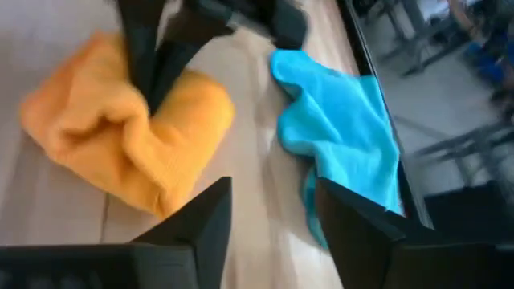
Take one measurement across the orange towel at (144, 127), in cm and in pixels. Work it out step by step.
Actual span ≈ 9.7 cm
Edges: (53, 75), (206, 162)
Span in pixels = √((206 - 53)² + (162 - 75)²) = 176 px
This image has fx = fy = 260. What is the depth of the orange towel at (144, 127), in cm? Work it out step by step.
Distance = focal length · actual span / span in pixels = 260 · 9.7 / 176 = 14.3 cm
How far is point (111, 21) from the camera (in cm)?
19.8
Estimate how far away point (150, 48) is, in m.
0.152
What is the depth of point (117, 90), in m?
0.134
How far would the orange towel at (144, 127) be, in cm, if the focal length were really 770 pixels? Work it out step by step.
Distance = focal length · actual span / span in pixels = 770 · 9.7 / 176 = 42.4 cm
